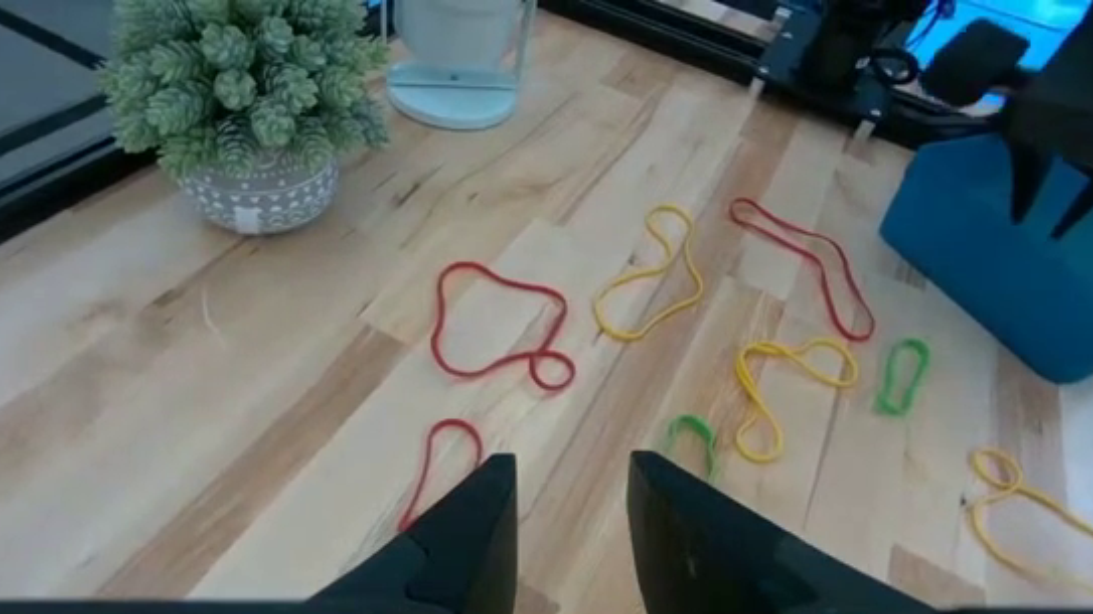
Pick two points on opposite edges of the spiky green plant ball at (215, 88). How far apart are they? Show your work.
Actual size ≈ 13.1 cm
Edge pixels: (103, 88), (367, 88)
Size in pixels = 367 - 103 = 264 px
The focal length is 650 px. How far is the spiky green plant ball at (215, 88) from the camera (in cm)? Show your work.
Depth = focal length * actual size / size in pixels = 650 * 13.1 / 264 = 32.3 cm
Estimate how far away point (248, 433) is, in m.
0.31
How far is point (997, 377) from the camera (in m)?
0.42
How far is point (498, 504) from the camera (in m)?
0.08
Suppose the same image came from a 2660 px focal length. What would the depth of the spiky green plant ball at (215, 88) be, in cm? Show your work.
Depth = focal length * actual size / size in pixels = 2660 * 13.1 / 264 = 132.0 cm
